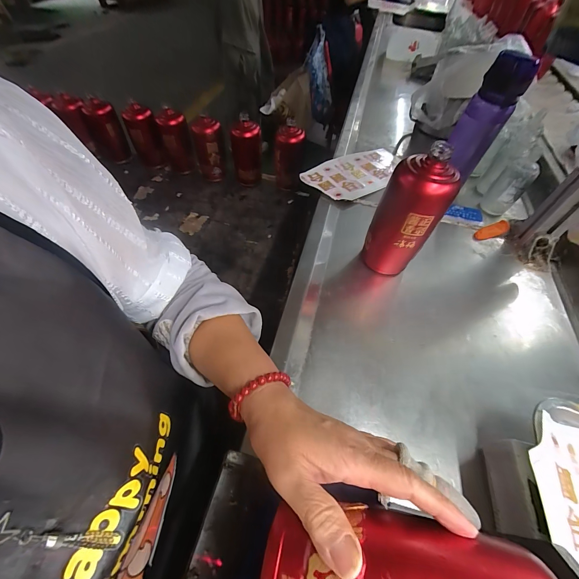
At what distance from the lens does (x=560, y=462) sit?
252mm

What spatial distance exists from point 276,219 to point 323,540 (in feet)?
2.39

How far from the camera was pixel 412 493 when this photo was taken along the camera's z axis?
6.81 inches

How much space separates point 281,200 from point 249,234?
0.18m

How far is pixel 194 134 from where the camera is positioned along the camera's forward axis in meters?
0.77

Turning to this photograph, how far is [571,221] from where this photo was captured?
43.4 cm

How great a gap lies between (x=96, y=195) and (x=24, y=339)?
115 mm

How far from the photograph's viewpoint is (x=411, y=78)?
1.02 m

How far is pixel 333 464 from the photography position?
181 millimetres

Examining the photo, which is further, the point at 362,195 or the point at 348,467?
the point at 362,195

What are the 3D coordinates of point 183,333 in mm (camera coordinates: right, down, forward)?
(-103, 42, 271)

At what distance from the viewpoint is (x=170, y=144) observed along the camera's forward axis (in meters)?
0.82

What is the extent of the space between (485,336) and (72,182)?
1.647 feet

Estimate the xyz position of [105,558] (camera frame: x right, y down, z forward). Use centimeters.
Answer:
(-11.5, 16.7, 17.3)

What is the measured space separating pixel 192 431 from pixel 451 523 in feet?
0.90

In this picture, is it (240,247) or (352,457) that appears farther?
(240,247)

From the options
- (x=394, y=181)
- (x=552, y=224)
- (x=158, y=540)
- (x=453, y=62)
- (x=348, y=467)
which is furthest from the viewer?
(x=453, y=62)

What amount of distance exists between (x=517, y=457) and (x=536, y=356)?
0.19m

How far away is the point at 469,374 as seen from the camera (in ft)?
1.18

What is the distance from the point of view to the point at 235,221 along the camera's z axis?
2.528ft

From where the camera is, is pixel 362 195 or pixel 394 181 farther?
pixel 362 195

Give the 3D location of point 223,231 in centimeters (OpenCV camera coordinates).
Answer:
(-17.4, -15.4, 73.6)

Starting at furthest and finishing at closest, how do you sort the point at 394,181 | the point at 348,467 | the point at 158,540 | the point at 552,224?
1. the point at 552,224
2. the point at 394,181
3. the point at 158,540
4. the point at 348,467
